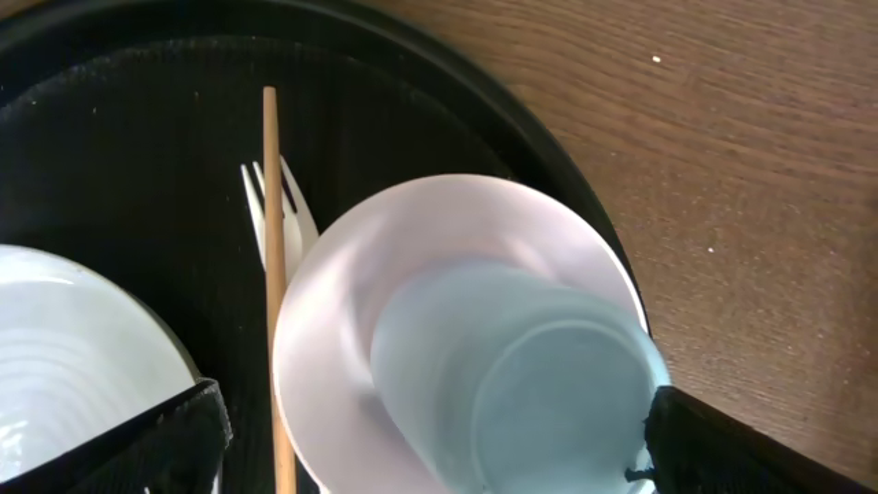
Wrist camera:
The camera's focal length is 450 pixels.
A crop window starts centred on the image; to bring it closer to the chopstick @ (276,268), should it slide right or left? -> left
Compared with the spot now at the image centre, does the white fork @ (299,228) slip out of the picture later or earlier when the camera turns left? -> later
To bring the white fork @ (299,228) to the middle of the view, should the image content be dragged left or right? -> right
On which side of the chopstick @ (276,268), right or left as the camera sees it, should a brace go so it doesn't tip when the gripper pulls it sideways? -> right
